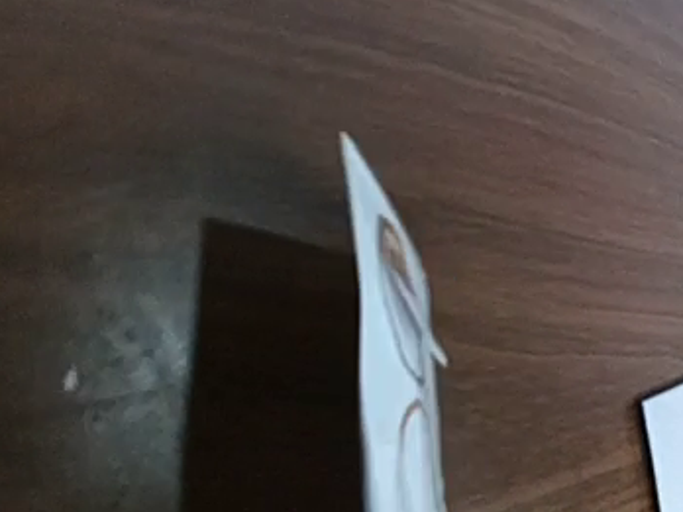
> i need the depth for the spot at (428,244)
0.170 metres.
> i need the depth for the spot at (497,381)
0.171 metres.
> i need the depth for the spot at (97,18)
0.140 metres.
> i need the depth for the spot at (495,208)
0.184 metres.
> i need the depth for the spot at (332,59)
0.169 metres.
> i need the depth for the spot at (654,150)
0.233 metres.
